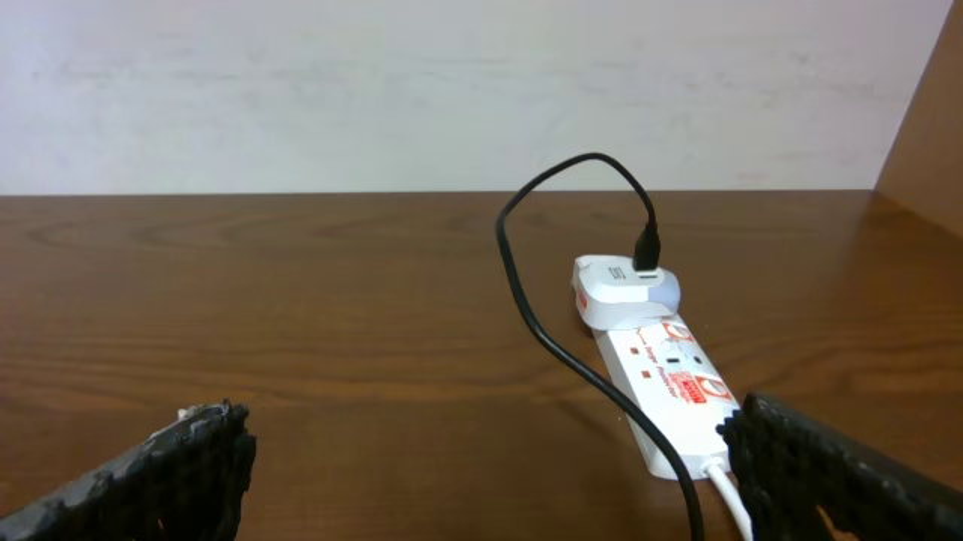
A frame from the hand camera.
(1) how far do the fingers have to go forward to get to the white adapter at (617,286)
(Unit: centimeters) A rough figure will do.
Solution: Still 23 cm.
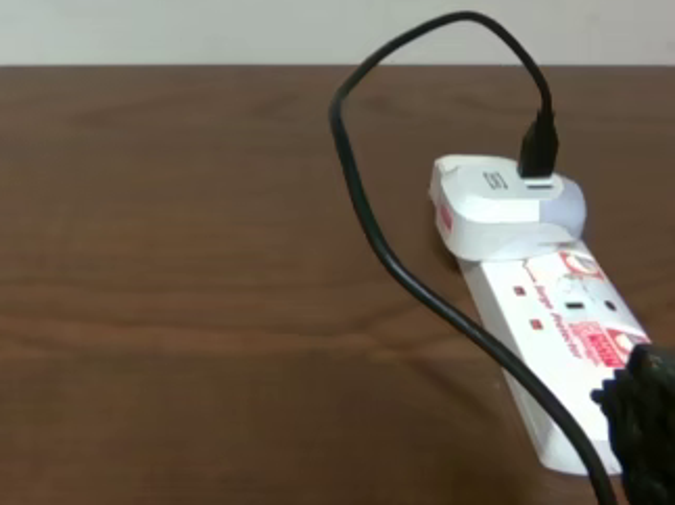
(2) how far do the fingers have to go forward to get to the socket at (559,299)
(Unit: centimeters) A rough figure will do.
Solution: Still 19 cm.
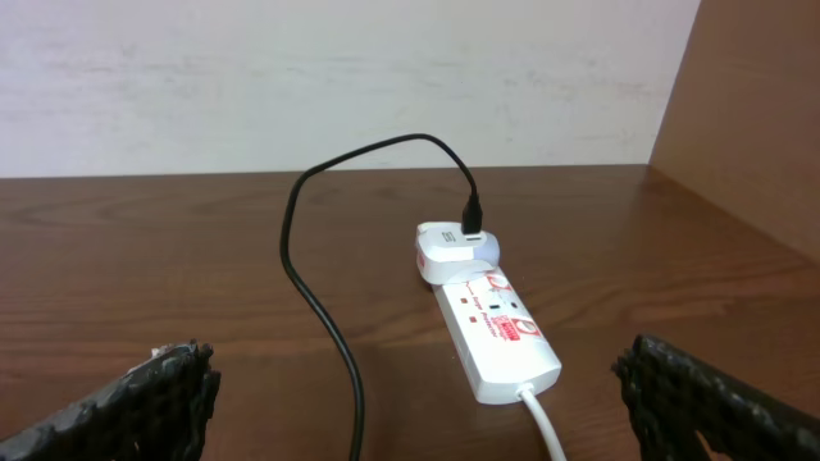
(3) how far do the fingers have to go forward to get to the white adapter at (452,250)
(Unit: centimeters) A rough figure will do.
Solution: Still 23 cm.
